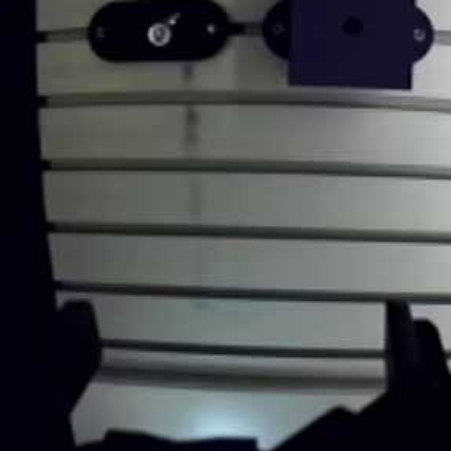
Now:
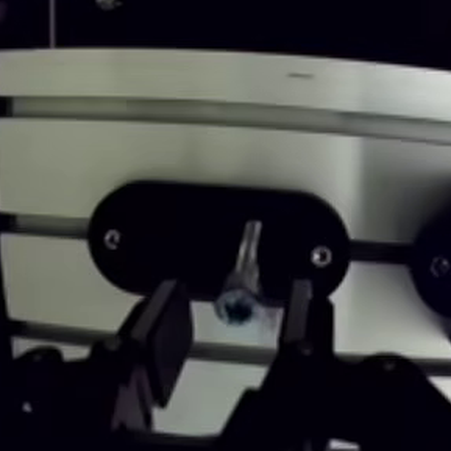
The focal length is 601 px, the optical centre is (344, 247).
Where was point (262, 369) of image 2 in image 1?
[184, 105]
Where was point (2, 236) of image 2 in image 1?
[38, 45]
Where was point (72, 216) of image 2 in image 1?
[79, 26]
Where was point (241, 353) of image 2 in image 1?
[173, 99]
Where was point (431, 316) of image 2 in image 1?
[280, 64]
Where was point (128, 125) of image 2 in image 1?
out of view
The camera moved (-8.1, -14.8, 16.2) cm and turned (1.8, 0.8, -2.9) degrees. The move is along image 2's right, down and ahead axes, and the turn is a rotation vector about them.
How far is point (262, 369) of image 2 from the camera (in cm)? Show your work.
Match in image 1: (184, 105)
Lens distortion: too large to triangulate
Estimated depth ≈ 25.2 cm
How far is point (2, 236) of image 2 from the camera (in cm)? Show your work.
Match in image 1: (38, 45)
Lens distortion: too large to triangulate
Estimated depth ≈ 23.1 cm
